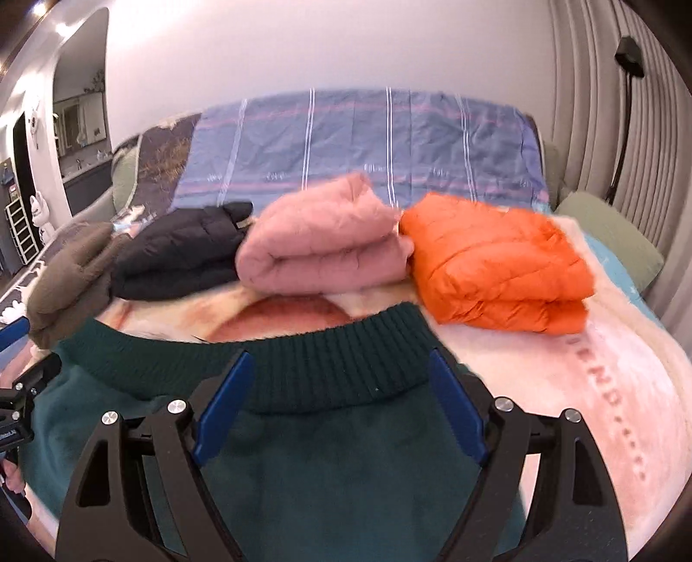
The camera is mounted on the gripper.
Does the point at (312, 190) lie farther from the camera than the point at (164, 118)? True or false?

False.

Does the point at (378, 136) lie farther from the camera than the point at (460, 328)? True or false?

True.

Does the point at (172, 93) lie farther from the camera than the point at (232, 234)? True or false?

True.

